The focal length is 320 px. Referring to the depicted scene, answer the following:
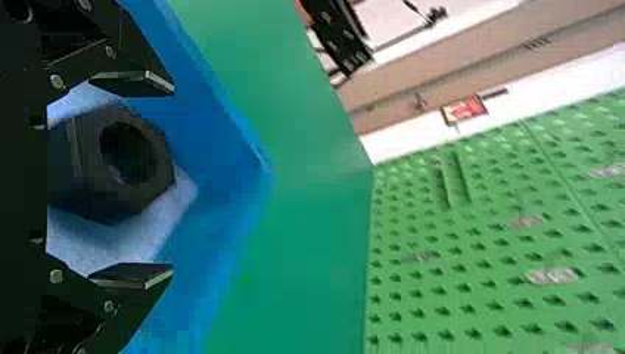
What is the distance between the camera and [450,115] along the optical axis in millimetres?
1422

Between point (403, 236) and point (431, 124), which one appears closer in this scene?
point (403, 236)

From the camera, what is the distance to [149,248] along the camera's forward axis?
290mm

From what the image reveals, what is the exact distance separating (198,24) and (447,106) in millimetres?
1297

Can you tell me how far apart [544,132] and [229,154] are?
3.124 ft

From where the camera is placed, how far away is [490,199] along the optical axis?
818mm

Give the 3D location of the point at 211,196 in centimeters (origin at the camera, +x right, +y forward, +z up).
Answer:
(-11.0, 34.2, -1.8)

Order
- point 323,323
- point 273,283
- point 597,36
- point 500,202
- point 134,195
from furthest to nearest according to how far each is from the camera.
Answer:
point 597,36
point 500,202
point 323,323
point 273,283
point 134,195

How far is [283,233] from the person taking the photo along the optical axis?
531 mm

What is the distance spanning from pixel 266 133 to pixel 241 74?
110 mm

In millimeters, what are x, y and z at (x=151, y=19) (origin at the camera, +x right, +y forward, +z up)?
(-132, 255, 130)

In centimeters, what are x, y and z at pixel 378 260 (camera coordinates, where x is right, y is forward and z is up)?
(16.9, 84.0, -21.2)

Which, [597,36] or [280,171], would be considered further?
[597,36]

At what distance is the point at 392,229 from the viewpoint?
35.57 inches

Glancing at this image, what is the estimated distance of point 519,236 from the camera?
2.301 ft

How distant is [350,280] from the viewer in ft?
2.344

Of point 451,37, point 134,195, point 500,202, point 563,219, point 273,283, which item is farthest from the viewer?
point 451,37

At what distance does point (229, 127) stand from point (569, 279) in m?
0.669

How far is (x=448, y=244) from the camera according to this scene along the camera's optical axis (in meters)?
0.777

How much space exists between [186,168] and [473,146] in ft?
3.063

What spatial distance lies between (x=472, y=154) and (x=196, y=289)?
96.1 centimetres

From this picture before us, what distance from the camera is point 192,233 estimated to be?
298 mm

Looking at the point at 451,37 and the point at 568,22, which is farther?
the point at 451,37
